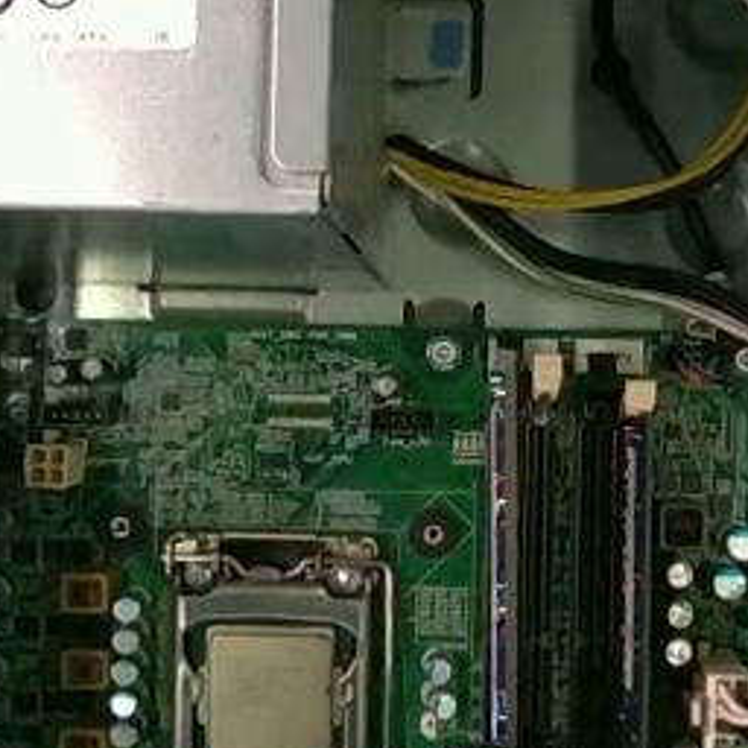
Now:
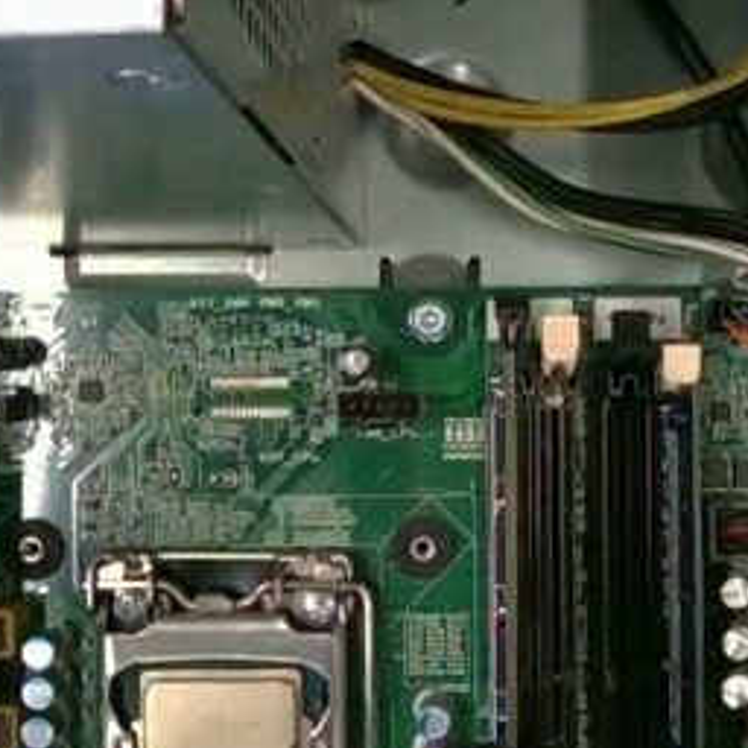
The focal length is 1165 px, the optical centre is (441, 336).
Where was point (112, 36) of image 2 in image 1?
[284, 215]
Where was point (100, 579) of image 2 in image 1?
[176, 553]
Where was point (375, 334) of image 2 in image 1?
[400, 363]
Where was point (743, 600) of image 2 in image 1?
[685, 581]
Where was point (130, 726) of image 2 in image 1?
[197, 669]
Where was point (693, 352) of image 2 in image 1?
[651, 385]
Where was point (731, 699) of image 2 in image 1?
[673, 659]
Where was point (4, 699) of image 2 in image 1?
[97, 645]
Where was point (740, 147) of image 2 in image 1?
[695, 218]
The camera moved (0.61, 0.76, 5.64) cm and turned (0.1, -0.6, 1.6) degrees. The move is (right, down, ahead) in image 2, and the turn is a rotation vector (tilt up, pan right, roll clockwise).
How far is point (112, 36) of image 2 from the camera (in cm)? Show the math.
In image 1: (284, 215)
Lens distortion: small
Corrected for the turn = (284, 215) rotated by (-0.1, 0.6, -1.6) degrees = (293, 221)
Disparity in y = 221 - 36 = 185 px
Pixels from centre = 221 - 336 = -115 px
Depth = (focal length · move down - pixels from centre · move ahead) / disparity = (1165 · 0.76 - (-115) · 5.64) / 185 = (885.4 - (-648.6)) / 185 = 1534 / 185 = 8.3 cm
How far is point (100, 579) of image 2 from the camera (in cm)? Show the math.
In image 1: (176, 553)
Lens distortion: small
Corrected for the turn = (176, 553) rotated by (-0.1, 0.6, -1.6) degrees = (195, 562)
Disparity in x = 195 - 100 = 95 px
Pixels from centre = 195 - 441 = -246 px
Depth = (focal length · move right - pixels from centre · move ahead) / disparity = (1165 · 0.61 - (-246) · 5.64) / 95 = (710.65 - (-1387.44)) / 95 = 2098.09 / 95 = 22.1 cm
